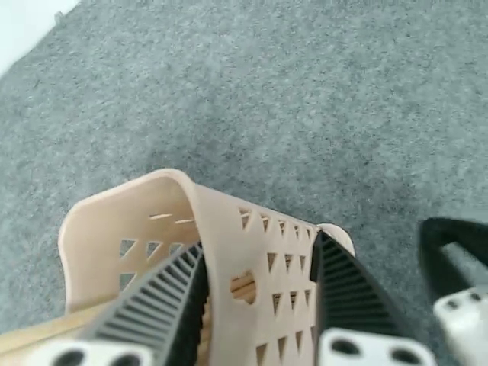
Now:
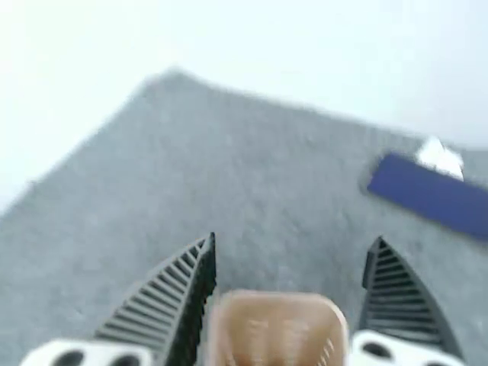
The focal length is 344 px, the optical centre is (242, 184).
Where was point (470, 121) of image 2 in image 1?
out of view
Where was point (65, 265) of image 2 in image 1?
[98, 112]
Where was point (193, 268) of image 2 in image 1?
on the gripper
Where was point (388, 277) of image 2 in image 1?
on the gripper
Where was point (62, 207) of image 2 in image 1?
[86, 36]
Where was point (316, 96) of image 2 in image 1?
out of view
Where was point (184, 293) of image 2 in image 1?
on the gripper
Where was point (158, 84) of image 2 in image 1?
out of view
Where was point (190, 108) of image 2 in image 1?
out of view
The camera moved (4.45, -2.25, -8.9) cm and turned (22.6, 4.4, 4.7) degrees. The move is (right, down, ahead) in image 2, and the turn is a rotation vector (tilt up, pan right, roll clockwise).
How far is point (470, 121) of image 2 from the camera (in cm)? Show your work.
In image 1: out of view, so can't triangulate
Depth ~ 47.6 cm
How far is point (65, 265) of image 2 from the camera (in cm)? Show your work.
In image 1: (98, 112)
Lens distortion: small
With the camera's turn undone = (98, 112) rotated by (-22.6, -4.4, -4.7) degrees = (65, 263)
Shift in y = 263 - 265 = -2 px, too small to triangulate
Depth ~ 41.0 cm
